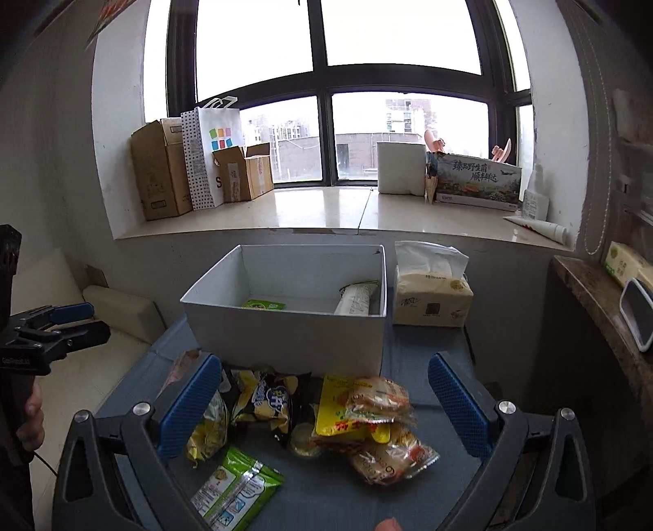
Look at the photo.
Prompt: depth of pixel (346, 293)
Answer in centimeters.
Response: 43.5 centimeters

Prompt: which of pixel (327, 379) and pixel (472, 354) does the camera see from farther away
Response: pixel (472, 354)

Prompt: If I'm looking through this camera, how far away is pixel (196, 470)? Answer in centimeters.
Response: 21.3 centimeters

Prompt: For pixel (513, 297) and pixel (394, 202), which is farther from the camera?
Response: pixel (394, 202)

